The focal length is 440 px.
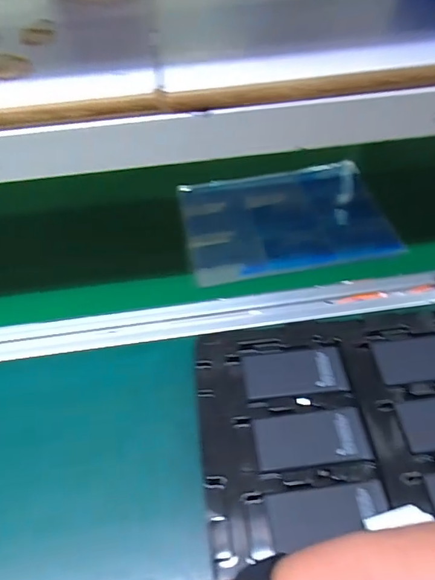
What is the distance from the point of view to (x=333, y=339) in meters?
0.406

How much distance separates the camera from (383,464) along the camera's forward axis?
340mm

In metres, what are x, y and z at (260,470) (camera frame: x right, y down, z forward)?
(0.033, 0.138, 0.340)

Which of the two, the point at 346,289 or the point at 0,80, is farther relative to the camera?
the point at 346,289

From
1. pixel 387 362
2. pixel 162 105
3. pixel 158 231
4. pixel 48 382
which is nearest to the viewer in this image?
pixel 162 105

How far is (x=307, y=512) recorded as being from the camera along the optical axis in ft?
1.060

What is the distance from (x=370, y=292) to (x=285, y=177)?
21.1 cm

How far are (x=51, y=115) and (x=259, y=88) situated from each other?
0.145m

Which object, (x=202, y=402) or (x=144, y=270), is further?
(x=144, y=270)

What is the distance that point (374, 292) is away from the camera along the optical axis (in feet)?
1.573

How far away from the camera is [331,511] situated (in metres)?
0.322

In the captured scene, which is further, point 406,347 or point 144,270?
point 144,270

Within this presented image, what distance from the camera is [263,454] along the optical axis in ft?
1.144

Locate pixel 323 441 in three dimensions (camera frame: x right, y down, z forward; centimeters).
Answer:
(8.5, 12.1, 35.5)

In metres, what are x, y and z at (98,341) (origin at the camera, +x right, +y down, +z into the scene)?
(-0.123, 0.053, 0.460)

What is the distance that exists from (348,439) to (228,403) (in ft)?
0.329

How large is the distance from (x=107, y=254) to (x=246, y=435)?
0.400 meters

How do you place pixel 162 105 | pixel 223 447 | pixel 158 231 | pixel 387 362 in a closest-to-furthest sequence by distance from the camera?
pixel 162 105
pixel 223 447
pixel 387 362
pixel 158 231

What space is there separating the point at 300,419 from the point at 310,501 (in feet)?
0.207

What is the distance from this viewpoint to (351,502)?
32.3 centimetres

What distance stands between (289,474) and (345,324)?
0.149m

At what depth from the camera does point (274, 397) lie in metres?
0.378

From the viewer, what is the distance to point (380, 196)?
0.696m
